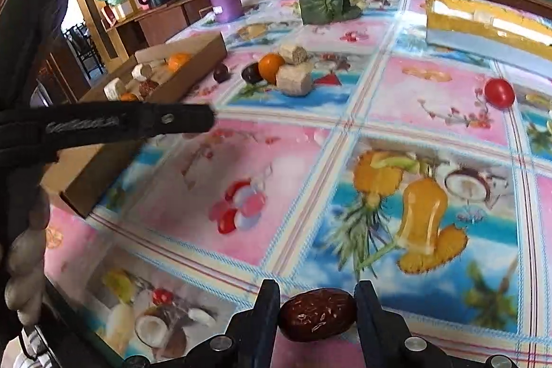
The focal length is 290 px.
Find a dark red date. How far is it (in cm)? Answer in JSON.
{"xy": [317, 314], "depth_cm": 11.3}
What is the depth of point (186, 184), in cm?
21.4
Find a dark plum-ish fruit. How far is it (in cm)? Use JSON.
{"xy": [251, 74], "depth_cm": 28.5}
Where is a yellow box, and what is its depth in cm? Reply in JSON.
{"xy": [518, 37], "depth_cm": 23.8}
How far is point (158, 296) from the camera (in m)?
0.157
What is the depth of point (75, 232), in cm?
20.1
